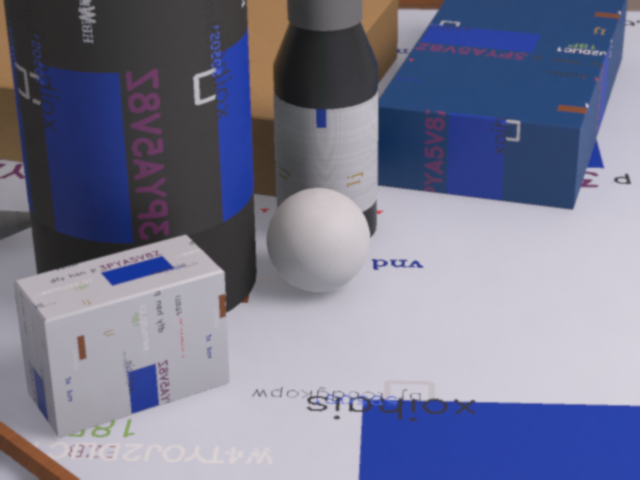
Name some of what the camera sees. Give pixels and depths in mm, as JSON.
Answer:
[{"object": "bottle", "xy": [327, 104], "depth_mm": 574}, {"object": "box", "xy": [502, 100], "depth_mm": 641}]

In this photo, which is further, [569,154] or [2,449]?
[569,154]

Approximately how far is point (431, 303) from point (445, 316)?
0.011 metres

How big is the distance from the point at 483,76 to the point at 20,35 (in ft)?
0.784

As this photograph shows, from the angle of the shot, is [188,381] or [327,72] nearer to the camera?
[188,381]

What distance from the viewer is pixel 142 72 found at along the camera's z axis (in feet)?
1.636

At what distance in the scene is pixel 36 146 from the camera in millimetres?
527

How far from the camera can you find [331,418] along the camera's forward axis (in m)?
0.501

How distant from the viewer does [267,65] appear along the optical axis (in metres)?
0.684

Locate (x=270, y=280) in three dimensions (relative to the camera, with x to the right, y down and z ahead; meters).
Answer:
(-0.020, 0.016, 0.584)

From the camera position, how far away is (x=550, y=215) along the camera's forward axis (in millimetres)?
630

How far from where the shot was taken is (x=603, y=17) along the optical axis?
732mm

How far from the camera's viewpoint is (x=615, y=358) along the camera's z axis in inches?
20.92

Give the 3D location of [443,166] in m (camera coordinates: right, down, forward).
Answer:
(0.055, -0.033, 0.642)

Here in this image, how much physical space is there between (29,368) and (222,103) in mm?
116

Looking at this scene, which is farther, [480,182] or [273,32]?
[273,32]

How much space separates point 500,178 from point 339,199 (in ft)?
0.346

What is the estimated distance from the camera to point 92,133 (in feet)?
1.673
